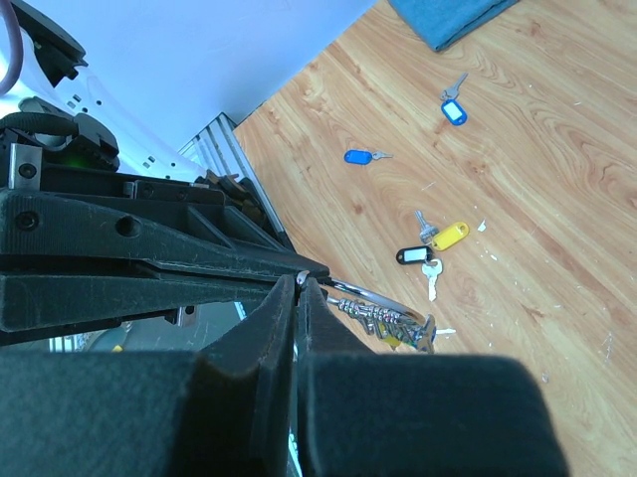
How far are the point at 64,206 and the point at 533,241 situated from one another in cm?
45.5

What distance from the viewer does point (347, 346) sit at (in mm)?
81

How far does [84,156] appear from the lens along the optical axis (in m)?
0.253

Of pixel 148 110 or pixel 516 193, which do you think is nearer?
pixel 516 193

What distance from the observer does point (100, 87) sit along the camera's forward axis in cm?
44.3

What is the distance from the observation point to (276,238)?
2.048ft

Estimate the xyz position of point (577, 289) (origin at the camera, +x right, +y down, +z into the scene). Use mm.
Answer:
(275, 57, 402)

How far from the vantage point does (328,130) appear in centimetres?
66.1

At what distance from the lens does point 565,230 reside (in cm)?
42.8

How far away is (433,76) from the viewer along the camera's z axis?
59.5cm

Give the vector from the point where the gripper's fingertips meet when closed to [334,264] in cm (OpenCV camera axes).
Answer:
(3.4, 2.2, 41.0)

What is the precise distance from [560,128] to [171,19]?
62.6cm

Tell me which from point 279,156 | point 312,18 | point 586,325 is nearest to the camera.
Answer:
point 586,325

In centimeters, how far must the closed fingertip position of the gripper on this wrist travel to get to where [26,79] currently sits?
31.9

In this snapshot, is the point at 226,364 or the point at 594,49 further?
the point at 594,49

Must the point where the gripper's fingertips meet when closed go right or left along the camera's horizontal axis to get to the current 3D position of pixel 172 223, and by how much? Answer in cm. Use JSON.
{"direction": "left", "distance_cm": 6.0}

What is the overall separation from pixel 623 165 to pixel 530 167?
3.60 inches

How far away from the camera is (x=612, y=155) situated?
17.02 inches

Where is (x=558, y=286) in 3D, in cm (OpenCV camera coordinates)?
(26.1, 5.5, 41.2)

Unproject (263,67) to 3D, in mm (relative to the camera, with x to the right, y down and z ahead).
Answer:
(-107, -345, 788)

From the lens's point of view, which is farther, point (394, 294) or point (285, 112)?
point (285, 112)

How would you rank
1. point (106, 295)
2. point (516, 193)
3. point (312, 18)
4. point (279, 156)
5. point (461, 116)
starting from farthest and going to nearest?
1. point (312, 18)
2. point (279, 156)
3. point (461, 116)
4. point (516, 193)
5. point (106, 295)

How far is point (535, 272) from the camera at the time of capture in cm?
42.7

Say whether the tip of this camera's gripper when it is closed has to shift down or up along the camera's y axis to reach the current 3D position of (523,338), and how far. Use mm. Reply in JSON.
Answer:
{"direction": "down", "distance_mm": 90}

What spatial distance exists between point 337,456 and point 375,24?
792 millimetres

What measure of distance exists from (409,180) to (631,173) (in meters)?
0.249

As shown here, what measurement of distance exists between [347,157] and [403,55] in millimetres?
203
